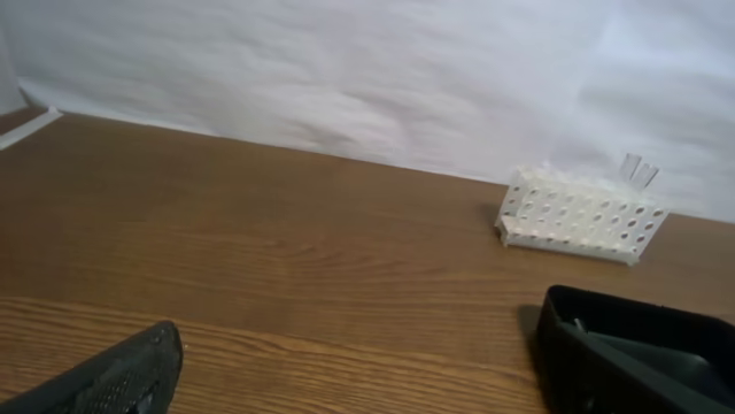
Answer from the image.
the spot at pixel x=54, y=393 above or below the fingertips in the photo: below
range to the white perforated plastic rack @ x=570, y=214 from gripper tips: 44.3 centimetres
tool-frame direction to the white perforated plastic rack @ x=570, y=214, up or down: down
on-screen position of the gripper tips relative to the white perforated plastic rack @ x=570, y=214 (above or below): below
